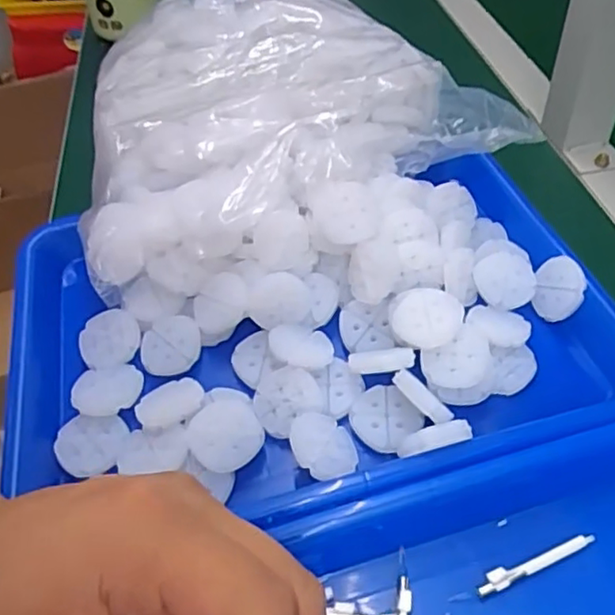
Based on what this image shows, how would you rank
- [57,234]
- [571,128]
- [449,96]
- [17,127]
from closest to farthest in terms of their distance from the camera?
[449,96] < [57,234] < [571,128] < [17,127]

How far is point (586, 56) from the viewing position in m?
0.447

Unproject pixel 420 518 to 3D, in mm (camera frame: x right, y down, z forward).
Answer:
(54, 99, 295)

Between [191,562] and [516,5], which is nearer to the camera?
[191,562]

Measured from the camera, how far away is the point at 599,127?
47.7 centimetres

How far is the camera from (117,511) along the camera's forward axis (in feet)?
0.597

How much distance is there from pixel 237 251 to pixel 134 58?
22.6cm

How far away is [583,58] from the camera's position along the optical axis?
0.448 m

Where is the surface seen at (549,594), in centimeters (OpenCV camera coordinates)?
(10.6, 12.6, 27.4)

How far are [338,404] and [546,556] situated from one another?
0.123 m

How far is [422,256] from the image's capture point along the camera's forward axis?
1.208ft

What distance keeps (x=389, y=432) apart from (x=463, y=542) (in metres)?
0.063

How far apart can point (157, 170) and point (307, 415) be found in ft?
0.688

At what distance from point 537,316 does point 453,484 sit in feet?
0.447

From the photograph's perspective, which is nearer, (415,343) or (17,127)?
(415,343)

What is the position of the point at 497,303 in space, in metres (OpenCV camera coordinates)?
(0.114, -0.003, 0.370)

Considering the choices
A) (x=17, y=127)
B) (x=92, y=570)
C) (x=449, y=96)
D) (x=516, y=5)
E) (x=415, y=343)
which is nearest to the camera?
(x=92, y=570)

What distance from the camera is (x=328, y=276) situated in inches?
15.22

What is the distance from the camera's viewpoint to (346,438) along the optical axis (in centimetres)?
32.4

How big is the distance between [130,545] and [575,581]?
0.669 feet

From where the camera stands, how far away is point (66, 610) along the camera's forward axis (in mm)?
173

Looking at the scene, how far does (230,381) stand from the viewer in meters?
0.353

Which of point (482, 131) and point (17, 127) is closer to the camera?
point (482, 131)
